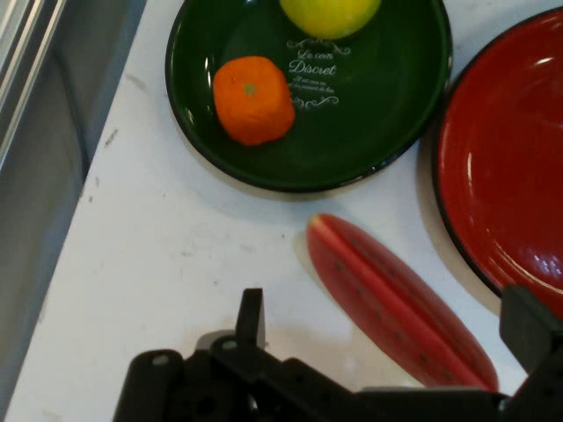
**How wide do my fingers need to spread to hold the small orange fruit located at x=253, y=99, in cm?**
The small orange fruit located at x=253, y=99: about 5.7 centimeters.

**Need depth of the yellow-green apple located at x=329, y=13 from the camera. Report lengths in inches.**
15.5 inches.

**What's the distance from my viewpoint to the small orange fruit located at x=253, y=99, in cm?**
Roughly 39.4 centimeters from the viewpoint.

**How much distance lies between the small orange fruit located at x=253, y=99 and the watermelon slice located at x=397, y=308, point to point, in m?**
Approximately 0.182 meters.

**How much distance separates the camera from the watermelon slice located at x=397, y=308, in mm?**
Depth: 326 millimeters.

